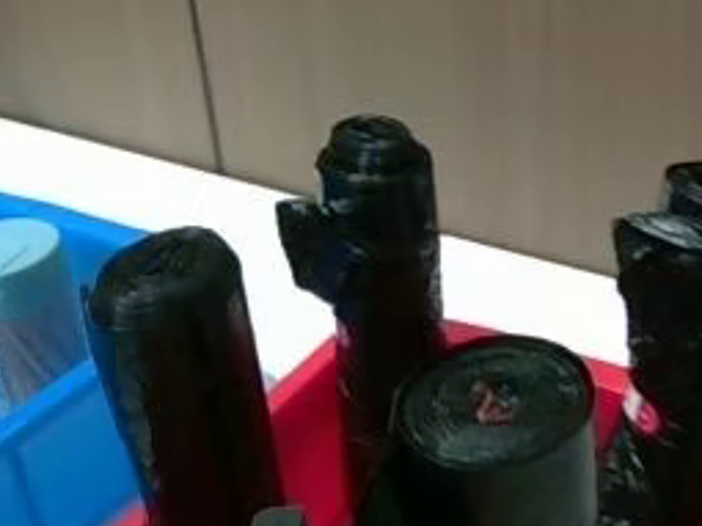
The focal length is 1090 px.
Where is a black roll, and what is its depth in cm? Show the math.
Location: (166, 309)
Opposite edges: (128, 443), (269, 416)
Size in pixels = sqrt((269 - 128)^2 + (443 - 416)^2) = 144 px
Actual size: about 3.7 cm
Distance from the camera = focal length * actual size / size in pixels = 1090 * 3.7 / 144 = 28.0 cm
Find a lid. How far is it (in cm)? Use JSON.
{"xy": [6, 260], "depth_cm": 44.0}
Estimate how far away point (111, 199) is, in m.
0.667
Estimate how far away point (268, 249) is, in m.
0.618
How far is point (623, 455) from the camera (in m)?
0.346
